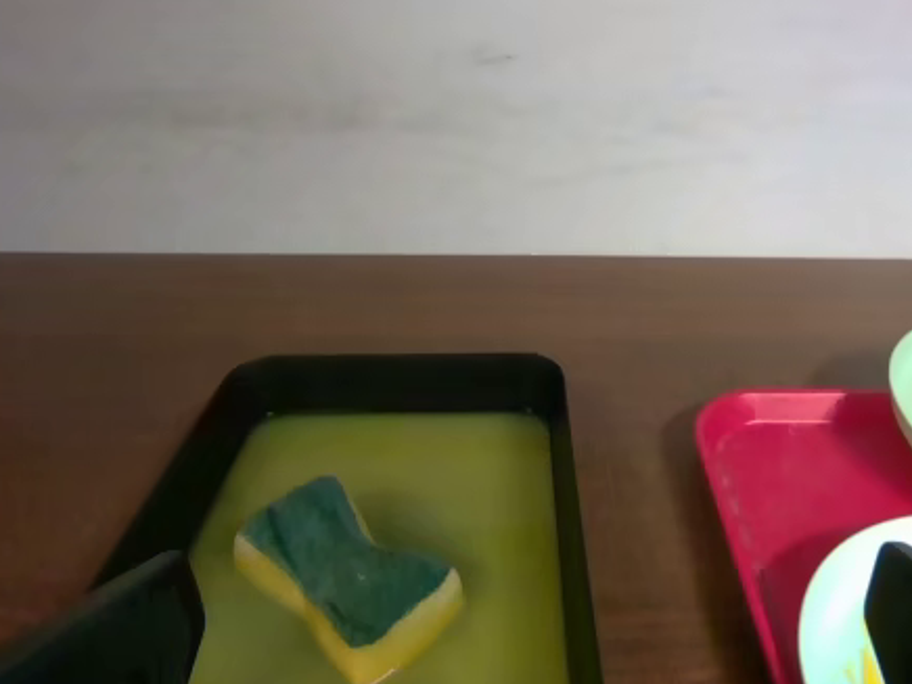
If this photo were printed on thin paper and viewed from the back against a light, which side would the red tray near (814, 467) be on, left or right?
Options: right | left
left
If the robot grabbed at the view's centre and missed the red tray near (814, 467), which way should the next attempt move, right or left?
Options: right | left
right
